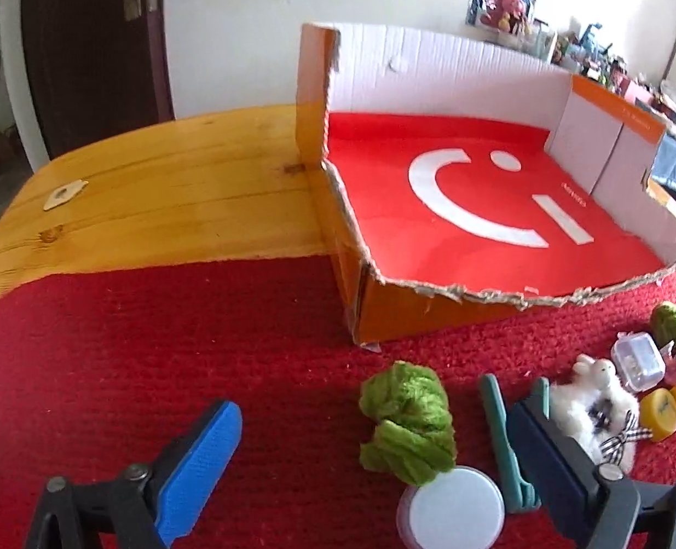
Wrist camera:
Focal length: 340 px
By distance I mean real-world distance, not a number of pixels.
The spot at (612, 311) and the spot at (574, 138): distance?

21.3cm.

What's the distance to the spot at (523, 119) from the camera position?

28.7cm.

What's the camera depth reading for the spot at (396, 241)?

19.1cm.

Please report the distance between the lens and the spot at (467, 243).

19.3cm.

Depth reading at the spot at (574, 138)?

27.1cm.

